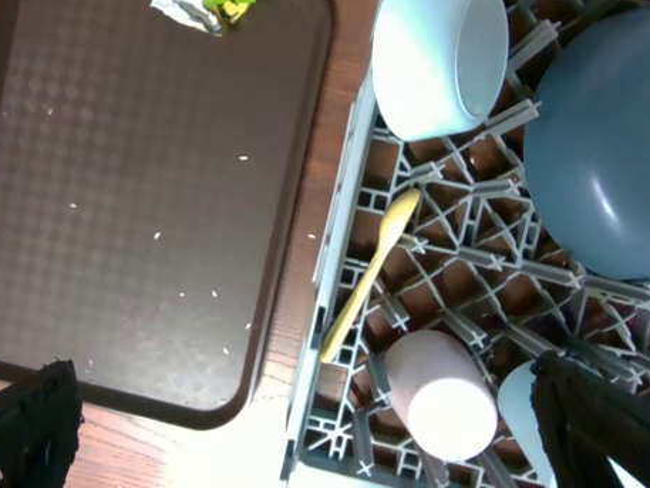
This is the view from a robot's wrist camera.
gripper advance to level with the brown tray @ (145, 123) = 13.5 inches
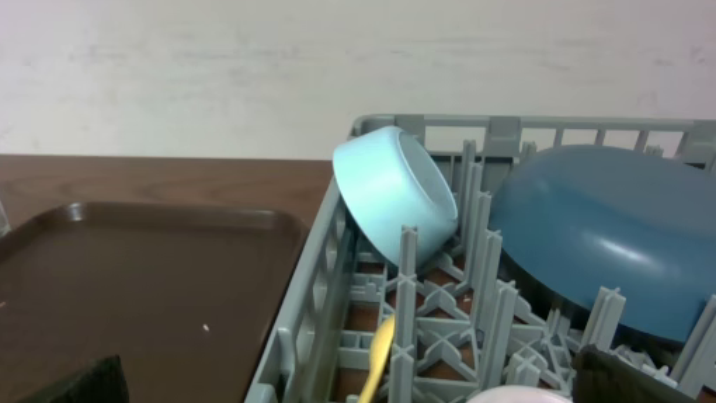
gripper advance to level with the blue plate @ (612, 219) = 7.1 inches
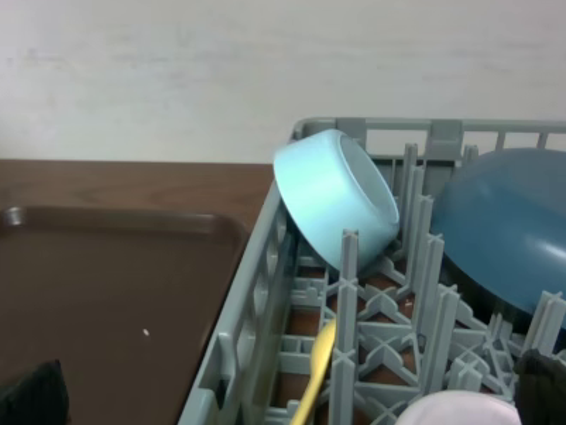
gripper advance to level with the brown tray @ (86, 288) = 10.5 inches
